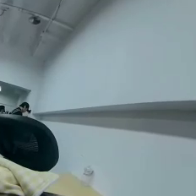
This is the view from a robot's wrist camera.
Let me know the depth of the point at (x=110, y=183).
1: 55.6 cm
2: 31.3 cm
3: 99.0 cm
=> 3: 99.0 cm
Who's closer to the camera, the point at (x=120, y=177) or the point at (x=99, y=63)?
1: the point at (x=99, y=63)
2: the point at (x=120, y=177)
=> 2: the point at (x=120, y=177)
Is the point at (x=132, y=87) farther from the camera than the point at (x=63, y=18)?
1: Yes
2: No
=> 2: No
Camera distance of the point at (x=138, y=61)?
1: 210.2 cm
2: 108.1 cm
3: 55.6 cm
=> 2: 108.1 cm
